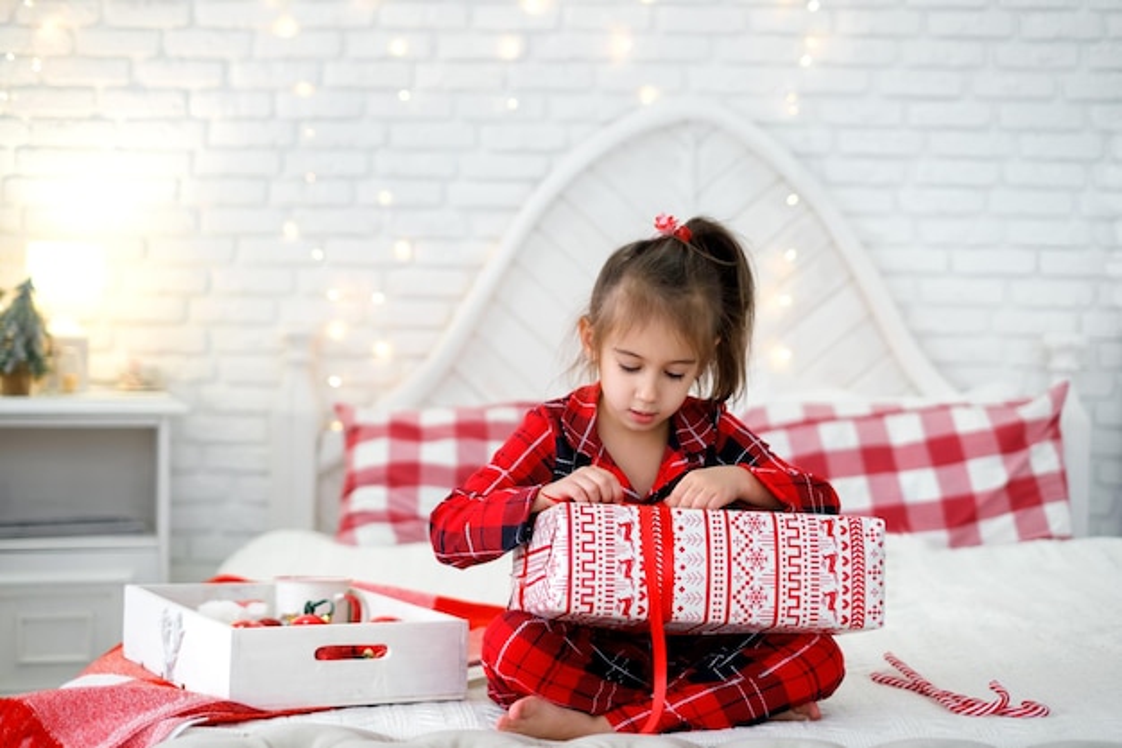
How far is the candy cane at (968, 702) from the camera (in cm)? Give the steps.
Edge pixels: (875, 671), (1047, 716)
Real span ≈ 20.0 cm
Span in pixels = √((1047 - 875)² + (716 - 671)²) = 178 px
Focal length ≈ 1450 px
Depth = focal length × real span / span in pixels = 1450 × 20.0 / 178 = 162.9 cm
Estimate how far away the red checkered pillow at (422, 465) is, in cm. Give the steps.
Edge pixels: (336, 407), (532, 406)
Real span ≈ 39.9 cm
Span in pixels = √((532 - 336)² + (407 - 406)²) = 196 px
Depth = focal length × real span / span in pixels = 1450 × 39.9 / 196 = 295.2 cm
